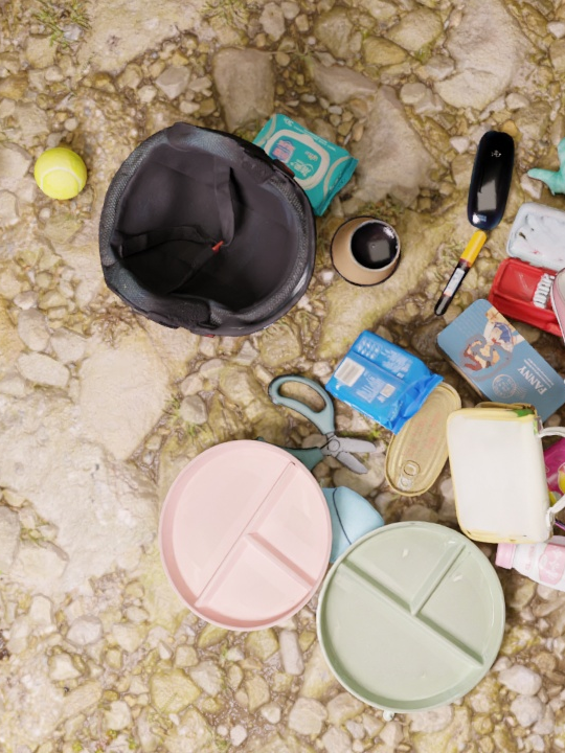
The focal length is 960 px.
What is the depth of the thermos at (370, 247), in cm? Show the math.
Edge pixels: (329, 251), (401, 251)
Real span parallel to the image plane ≈ 8.9 cm
Span in pixels = 401 − 329 = 72 px
Depth = focal length × real span ÷ span in pixels = 960 × 8.9 ÷ 72 = 118.7 cm
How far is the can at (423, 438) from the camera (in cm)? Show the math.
Edge pixels: (452, 385), (397, 493)
Real span parallel to the image plane ≈ 15.1 cm
Span in pixels = √((452 − 397)² + (493 − 385)²) = 121 px
Depth = focal length × real span ÷ span in pixels = 960 × 15.1 ÷ 121 = 119.8 cm
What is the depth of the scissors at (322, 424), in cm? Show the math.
Edge pixels: (276, 377), (362, 473)
Real span parallel to the image plane ≈ 16.4 cm
Span in pixels = √((362 − 276)² + (473 − 377)²) = 129 px
Depth = focal length × real span ÷ span in pixels = 960 × 16.4 ÷ 129 = 122.0 cm
